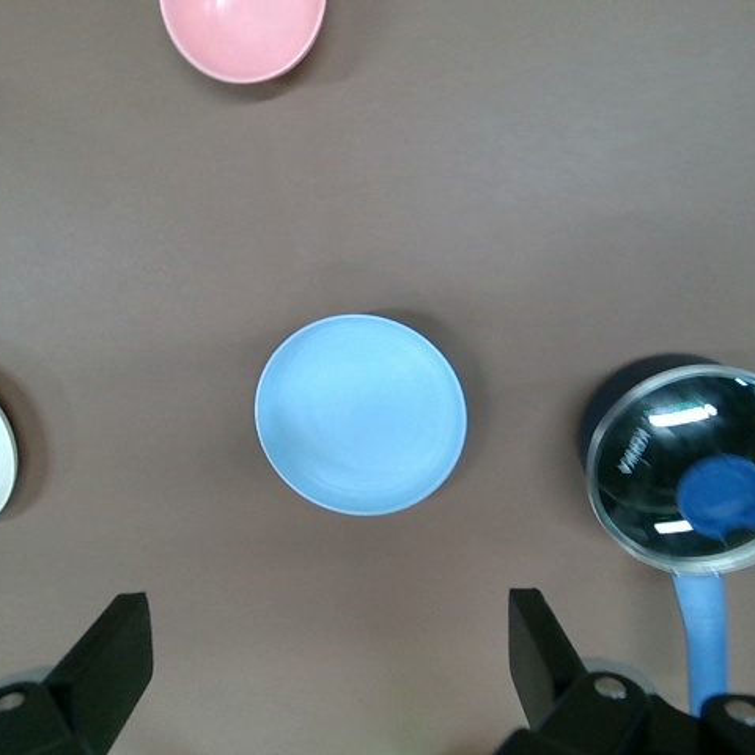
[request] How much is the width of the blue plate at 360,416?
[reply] 0.197 meters
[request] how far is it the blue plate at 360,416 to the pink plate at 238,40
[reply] 0.351 meters
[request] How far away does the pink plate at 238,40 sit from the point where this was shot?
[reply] 0.522 meters
